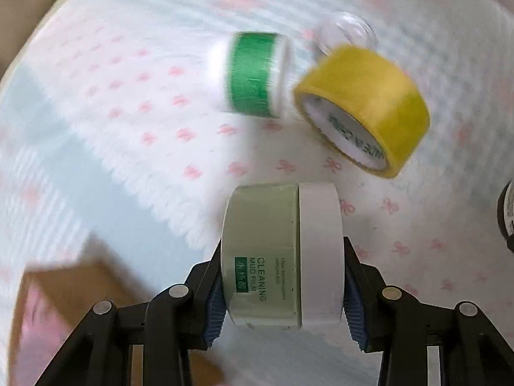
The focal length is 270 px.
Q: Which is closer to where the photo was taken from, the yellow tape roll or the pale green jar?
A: the pale green jar
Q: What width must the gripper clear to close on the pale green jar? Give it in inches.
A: 1.7 inches
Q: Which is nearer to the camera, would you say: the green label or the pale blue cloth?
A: the green label
